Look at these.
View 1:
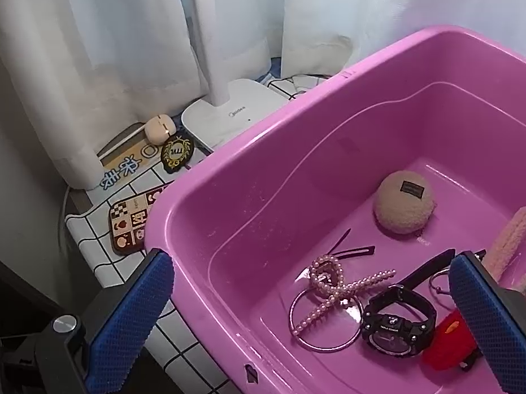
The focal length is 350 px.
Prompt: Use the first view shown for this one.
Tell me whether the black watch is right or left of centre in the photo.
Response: Right.

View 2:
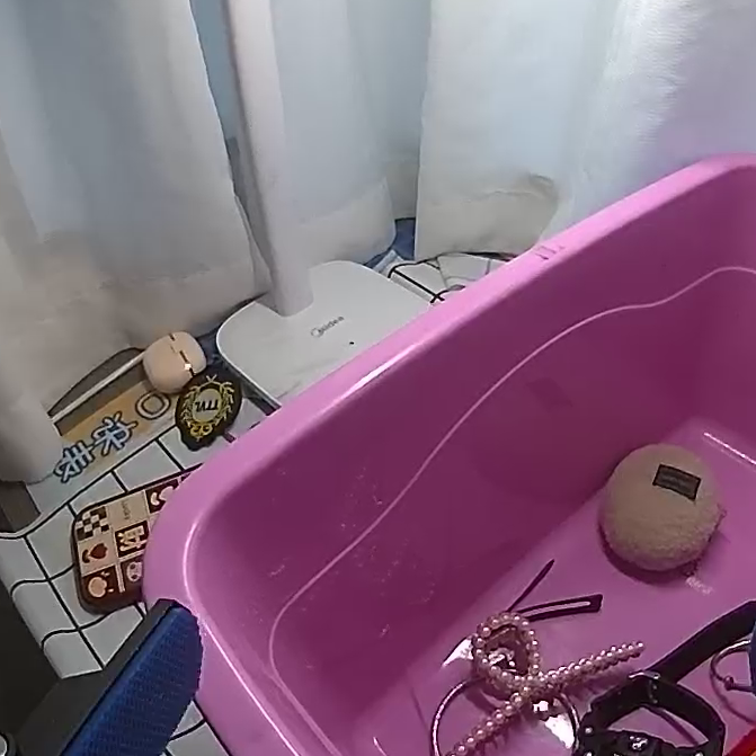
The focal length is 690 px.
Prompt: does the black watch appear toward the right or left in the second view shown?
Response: Right.

